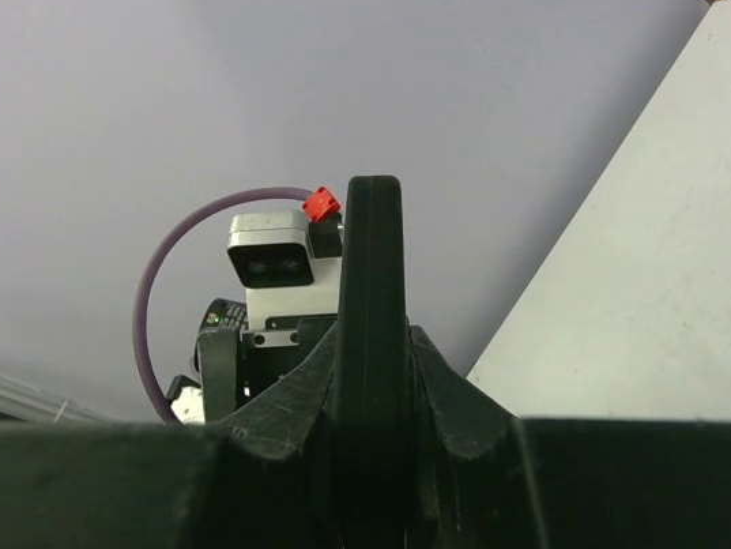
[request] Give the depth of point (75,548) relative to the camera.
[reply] 0.030 m.
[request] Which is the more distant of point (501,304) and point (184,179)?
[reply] Point (501,304).
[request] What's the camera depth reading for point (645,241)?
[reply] 0.669 m.
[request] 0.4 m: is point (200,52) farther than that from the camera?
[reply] Yes.
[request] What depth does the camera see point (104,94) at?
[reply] 0.700 m.
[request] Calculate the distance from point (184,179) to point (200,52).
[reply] 0.170 m.
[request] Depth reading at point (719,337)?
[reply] 0.525 m.
